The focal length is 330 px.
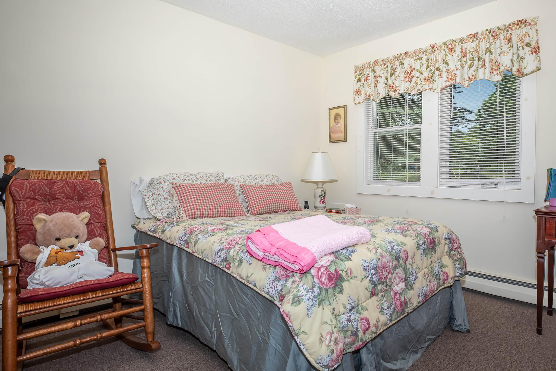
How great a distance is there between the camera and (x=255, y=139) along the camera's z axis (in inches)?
141

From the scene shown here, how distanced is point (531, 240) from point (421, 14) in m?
2.23

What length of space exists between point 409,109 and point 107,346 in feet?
11.0

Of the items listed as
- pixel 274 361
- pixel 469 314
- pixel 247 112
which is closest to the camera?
pixel 274 361

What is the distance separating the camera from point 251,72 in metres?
3.51

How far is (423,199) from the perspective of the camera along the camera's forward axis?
3.36 metres

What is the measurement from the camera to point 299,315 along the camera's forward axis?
1207 mm

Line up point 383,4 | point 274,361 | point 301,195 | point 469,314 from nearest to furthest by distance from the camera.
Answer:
point 274,361 → point 469,314 → point 383,4 → point 301,195

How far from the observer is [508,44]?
2.73 meters

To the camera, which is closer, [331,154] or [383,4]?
[383,4]

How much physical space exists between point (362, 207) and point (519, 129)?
1.70 metres

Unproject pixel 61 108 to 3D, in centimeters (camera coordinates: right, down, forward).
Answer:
(-158, -56, 238)

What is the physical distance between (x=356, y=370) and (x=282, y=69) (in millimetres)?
3197

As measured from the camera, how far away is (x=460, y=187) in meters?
3.09

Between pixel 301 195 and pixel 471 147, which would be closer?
pixel 471 147

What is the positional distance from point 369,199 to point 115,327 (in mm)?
2824

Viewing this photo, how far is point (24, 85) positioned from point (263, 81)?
84.7 inches

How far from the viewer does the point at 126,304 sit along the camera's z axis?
8.68 feet

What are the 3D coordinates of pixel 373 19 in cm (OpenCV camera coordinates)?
(93, -162, 317)

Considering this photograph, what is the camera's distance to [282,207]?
3051 mm

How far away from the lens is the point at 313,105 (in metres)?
4.18

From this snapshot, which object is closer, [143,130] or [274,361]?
[274,361]

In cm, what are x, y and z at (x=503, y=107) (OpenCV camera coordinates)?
(197, -68, 284)
